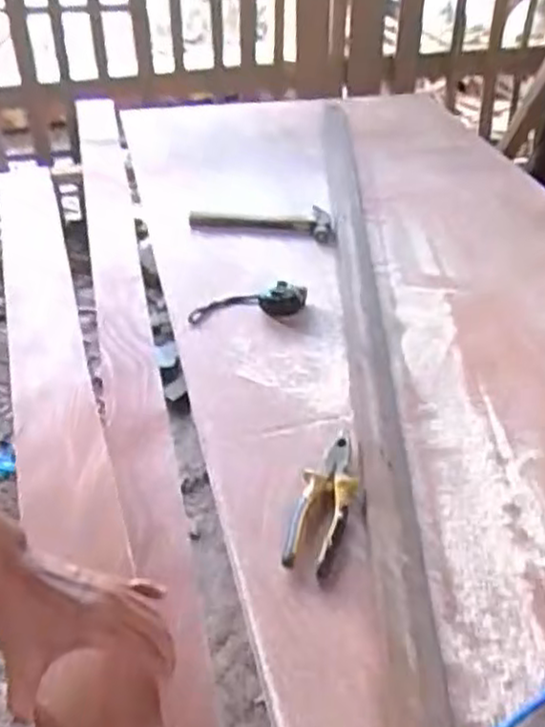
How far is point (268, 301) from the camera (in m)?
1.071
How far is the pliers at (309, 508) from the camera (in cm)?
79.3
